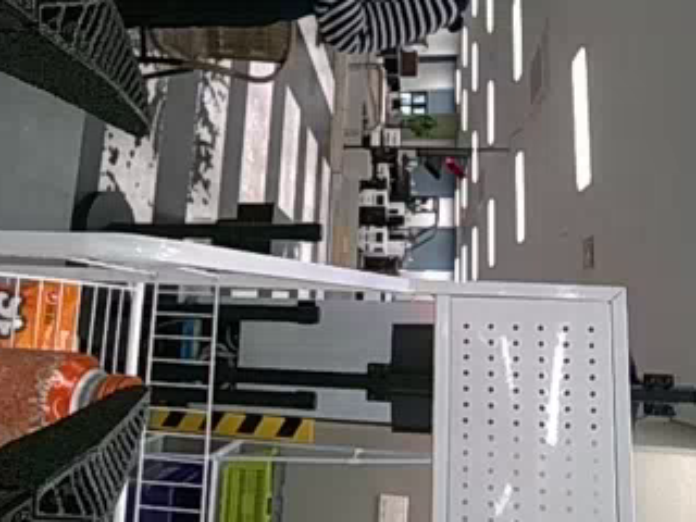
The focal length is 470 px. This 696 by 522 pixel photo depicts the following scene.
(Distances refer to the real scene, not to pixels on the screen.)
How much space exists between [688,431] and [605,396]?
91.06 inches

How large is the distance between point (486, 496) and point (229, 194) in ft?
9.597

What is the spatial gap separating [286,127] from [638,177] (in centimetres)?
293.9

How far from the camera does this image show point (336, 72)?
684.3cm

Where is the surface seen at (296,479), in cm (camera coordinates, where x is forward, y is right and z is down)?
(211.6, -23.1, 98.5)

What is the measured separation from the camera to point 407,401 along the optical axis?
4.652 feet

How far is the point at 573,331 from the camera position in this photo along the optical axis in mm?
481

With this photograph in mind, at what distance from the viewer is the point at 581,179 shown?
404.5 centimetres

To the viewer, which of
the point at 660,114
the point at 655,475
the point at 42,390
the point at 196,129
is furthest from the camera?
the point at 660,114

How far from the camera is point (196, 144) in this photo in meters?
2.683

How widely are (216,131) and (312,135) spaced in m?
2.777

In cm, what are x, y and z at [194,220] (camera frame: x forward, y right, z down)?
(267.5, -87.5, -23.0)

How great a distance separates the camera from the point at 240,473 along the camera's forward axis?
183.0 centimetres

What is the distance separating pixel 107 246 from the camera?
0.922 feet

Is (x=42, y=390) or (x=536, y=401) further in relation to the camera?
(x=536, y=401)

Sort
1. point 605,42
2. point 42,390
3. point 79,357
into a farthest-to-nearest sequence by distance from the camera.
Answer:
1. point 605,42
2. point 79,357
3. point 42,390

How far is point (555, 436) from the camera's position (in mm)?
471

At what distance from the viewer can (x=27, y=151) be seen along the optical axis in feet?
4.972

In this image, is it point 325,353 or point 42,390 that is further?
point 325,353

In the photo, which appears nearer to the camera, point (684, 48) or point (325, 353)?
point (325, 353)

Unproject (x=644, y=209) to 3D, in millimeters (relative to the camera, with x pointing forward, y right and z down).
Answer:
(3046, 1918, -331)

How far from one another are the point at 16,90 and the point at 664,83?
3384 mm

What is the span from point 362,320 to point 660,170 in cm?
220.6
